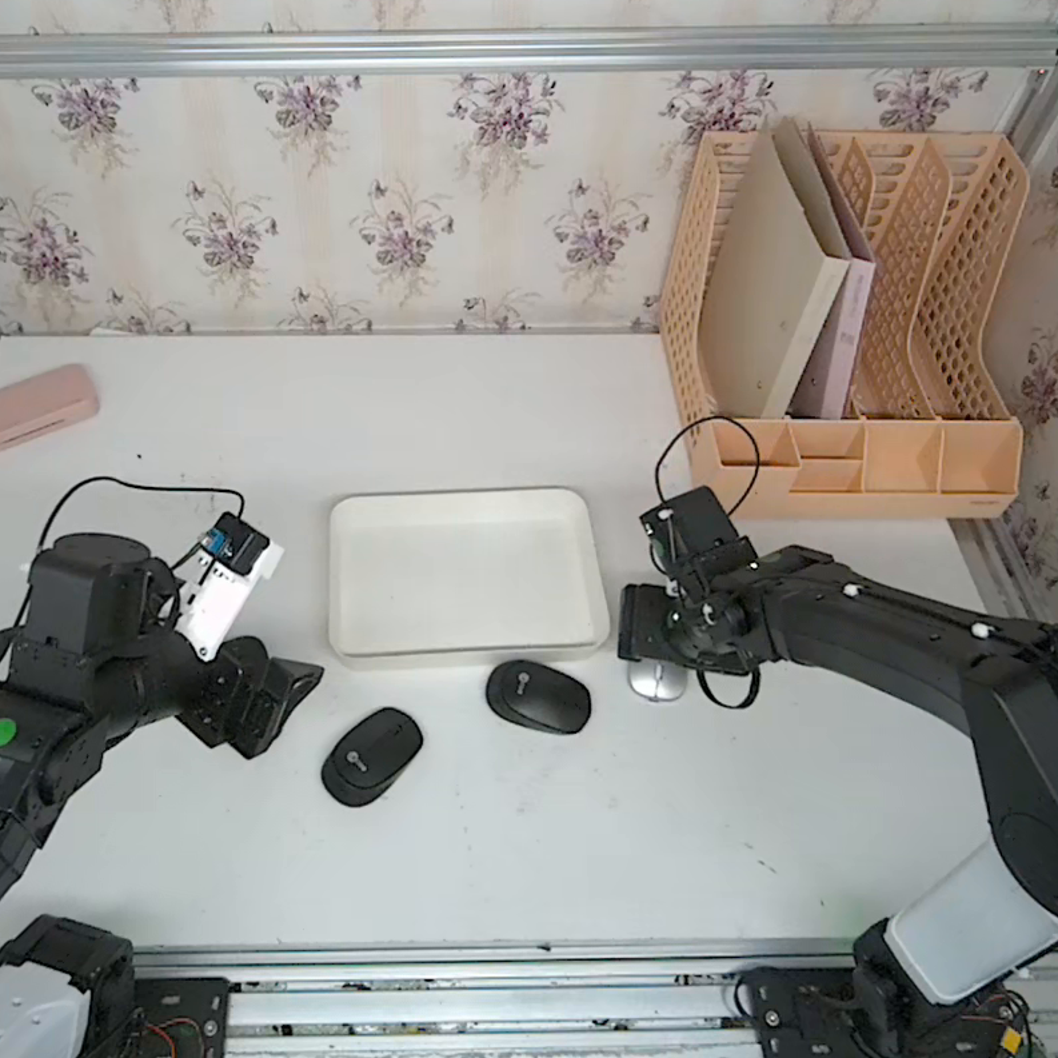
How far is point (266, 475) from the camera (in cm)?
109.5
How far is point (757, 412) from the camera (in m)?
1.034
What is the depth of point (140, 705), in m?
0.605
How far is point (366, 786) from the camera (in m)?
0.849
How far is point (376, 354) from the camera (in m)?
1.250
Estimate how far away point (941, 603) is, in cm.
57.7
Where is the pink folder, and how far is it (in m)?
(827, 390), 1.002 m
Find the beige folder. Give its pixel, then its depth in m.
(775, 256), 1.003 m
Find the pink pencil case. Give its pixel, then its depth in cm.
(0, 416), 111.5 cm
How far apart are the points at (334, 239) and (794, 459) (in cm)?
57.7
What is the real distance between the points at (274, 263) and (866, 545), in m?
0.743
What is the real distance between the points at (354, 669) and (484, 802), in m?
0.175
